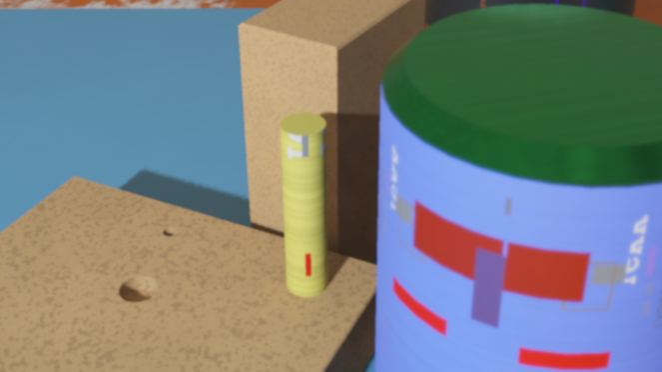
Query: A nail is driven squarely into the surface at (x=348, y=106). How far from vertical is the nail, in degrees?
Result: 90°
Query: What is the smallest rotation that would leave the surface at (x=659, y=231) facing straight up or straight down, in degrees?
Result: 90°
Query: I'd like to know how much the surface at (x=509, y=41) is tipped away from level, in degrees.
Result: 0°
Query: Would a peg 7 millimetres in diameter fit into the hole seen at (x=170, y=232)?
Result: no
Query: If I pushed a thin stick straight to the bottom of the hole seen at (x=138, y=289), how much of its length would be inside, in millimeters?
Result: 5 millimetres
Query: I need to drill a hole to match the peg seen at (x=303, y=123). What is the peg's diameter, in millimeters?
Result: 12 millimetres
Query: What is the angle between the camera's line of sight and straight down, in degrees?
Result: 56°
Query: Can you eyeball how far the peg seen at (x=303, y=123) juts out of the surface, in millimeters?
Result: 54 millimetres
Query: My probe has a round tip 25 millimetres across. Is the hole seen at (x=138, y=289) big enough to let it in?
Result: no
